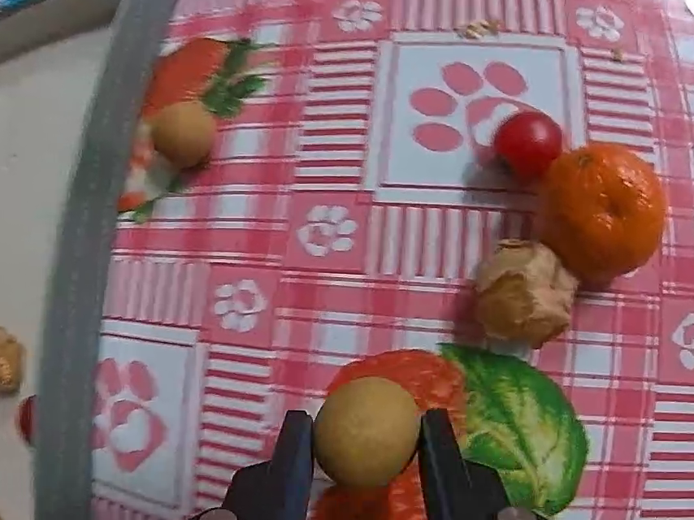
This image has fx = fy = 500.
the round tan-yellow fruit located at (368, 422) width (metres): 0.023
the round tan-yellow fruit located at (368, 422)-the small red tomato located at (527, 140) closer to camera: round tan-yellow fruit
